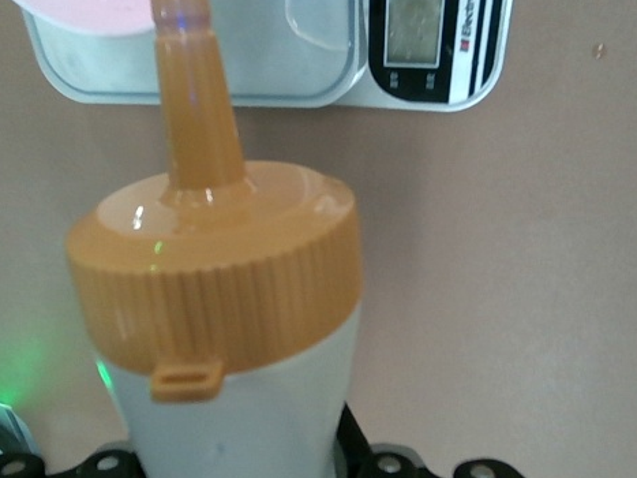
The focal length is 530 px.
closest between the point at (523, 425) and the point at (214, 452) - The point at (214, 452).
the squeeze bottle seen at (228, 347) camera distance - 0.076 metres.
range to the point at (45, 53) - 0.222 metres.
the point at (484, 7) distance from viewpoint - 0.186 metres.
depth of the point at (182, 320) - 0.073 metres.
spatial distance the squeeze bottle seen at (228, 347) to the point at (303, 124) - 0.188 metres.
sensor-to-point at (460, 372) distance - 0.307 metres.
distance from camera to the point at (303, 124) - 0.250 metres.
